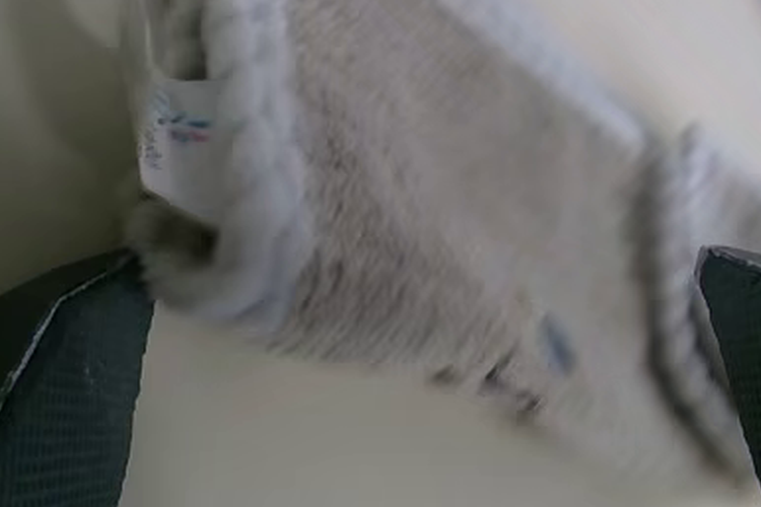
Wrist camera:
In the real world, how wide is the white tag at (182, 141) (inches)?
0.4
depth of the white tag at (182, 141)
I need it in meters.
0.090
